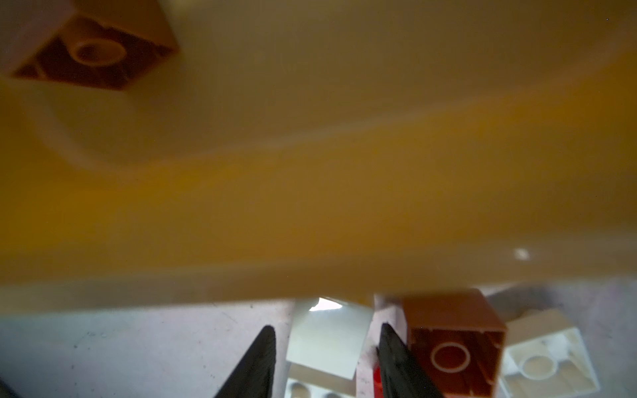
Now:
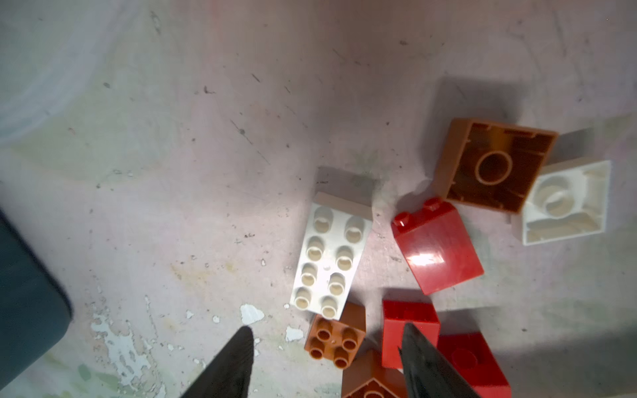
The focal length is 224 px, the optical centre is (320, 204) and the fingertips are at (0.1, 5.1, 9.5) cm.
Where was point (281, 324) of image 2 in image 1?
out of view
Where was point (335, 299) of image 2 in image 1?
out of view
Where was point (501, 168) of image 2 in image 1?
[459, 359]
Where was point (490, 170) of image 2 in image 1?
[448, 359]
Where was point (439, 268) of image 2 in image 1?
out of view
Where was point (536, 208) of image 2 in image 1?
[514, 363]
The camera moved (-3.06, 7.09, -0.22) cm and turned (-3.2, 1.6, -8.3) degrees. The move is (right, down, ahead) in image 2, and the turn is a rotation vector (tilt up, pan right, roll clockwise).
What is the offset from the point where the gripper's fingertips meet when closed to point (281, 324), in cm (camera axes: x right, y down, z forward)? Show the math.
Match in image 1: out of view, so can't triangulate
Estimated depth ≈ 17.2 cm
Right of the camera ≈ -3.0 cm
Down from the camera ≈ 8.6 cm
From the fingertips = (right, down, depth) - fingertips = (-3.0, 8.6, 17.2) - (0.1, 5.1, 9.5) = (-3.1, 3.5, 7.7) cm
Between the fingers? no
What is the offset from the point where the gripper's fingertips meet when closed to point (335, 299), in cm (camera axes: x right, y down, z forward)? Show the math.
Match in image 1: out of view, so can't triangulate
Estimated depth ≈ 13.2 cm
Right of the camera ≈ 0.9 cm
Down from the camera ≈ 5.2 cm
From the fingertips = (right, down, depth) - fingertips = (0.9, 5.2, 13.2) - (0.1, 5.1, 9.5) = (0.8, 0.1, 3.7) cm
Between the fingers? no
